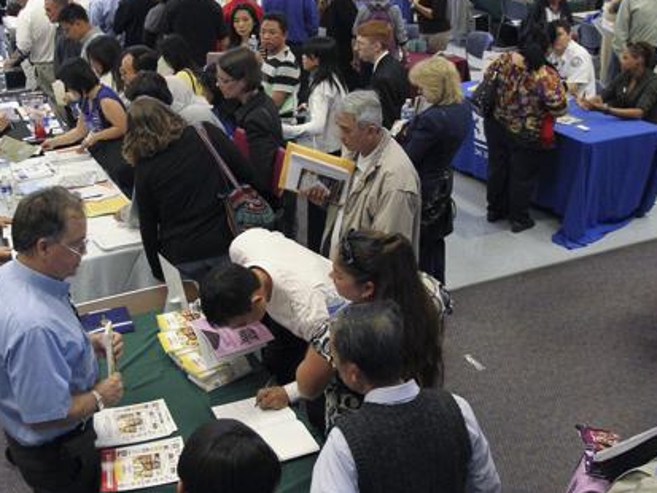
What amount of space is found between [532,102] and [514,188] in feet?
2.10

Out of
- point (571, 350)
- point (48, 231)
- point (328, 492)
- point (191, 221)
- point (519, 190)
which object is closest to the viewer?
point (328, 492)

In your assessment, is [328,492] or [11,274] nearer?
[328,492]

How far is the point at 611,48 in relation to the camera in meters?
6.99

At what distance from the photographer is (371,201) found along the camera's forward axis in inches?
123

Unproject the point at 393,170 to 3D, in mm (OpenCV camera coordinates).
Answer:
(257, -300, 3075)

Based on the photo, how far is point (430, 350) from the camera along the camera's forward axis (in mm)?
2059

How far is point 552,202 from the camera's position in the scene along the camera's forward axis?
17.5 feet

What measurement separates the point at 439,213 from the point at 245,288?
195 cm

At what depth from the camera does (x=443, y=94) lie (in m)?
3.82

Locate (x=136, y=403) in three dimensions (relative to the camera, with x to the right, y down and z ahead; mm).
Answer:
(-608, 495, 2424)

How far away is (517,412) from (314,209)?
161 cm

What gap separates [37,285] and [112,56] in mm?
2843

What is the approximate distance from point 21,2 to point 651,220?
19.0 feet

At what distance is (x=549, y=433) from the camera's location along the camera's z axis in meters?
3.37

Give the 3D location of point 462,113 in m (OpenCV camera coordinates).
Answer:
(0.65, -0.65, 3.83)

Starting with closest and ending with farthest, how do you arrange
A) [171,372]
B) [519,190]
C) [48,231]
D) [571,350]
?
[48,231]
[171,372]
[571,350]
[519,190]

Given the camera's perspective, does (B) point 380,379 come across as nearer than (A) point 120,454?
Yes

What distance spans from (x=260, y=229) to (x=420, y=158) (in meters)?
1.37

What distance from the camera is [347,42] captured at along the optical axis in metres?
6.54

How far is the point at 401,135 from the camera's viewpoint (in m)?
4.03

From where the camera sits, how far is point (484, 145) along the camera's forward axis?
5.80 metres

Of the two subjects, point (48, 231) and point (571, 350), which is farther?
point (571, 350)
